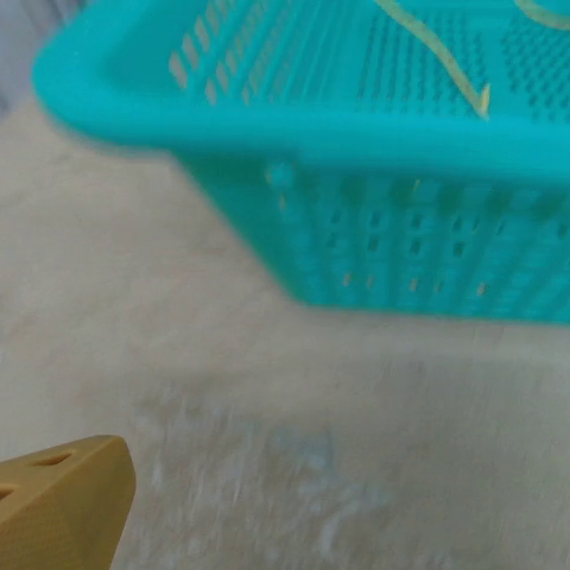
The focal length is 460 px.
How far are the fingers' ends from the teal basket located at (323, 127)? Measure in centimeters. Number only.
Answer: 6.2
